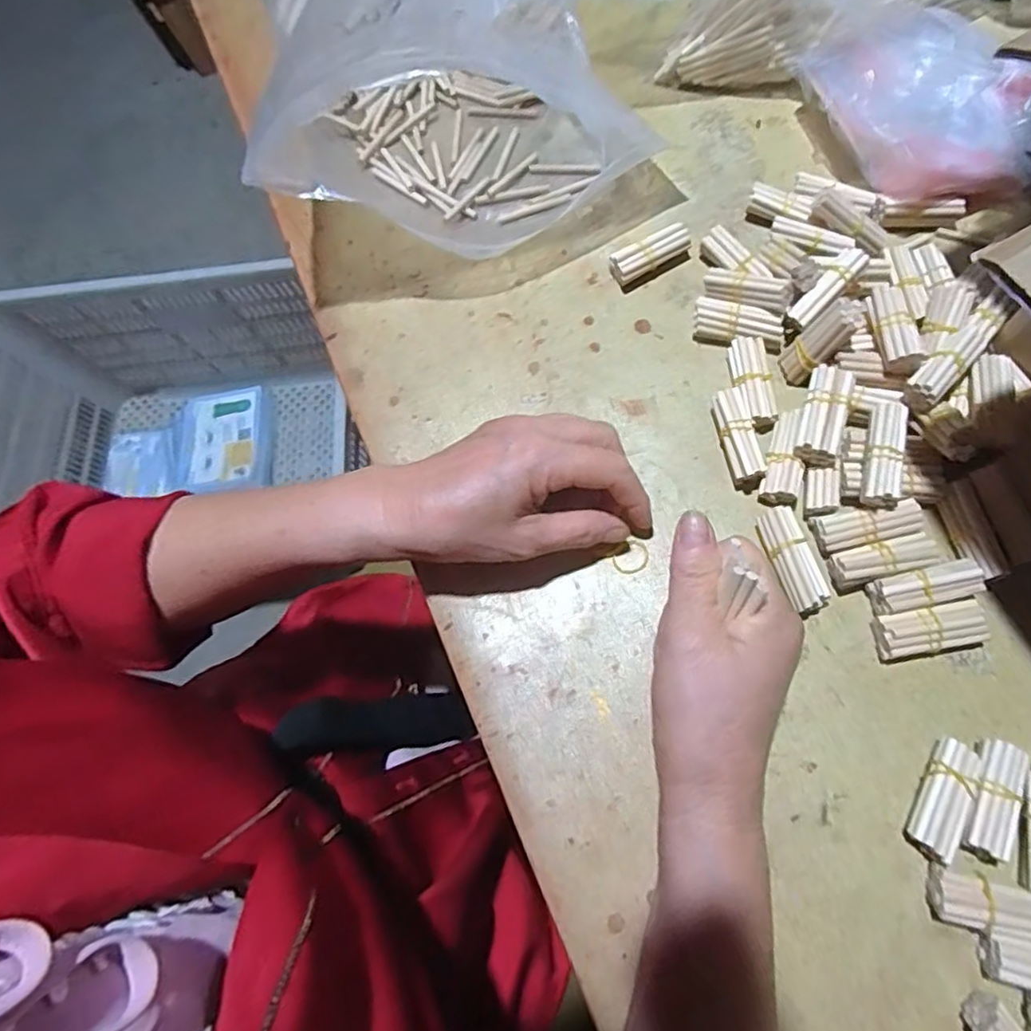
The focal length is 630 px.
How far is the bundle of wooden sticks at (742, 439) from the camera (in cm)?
37.9
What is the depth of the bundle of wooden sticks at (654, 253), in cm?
42.9
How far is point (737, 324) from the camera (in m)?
0.393
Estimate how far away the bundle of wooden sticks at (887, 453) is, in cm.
35.5
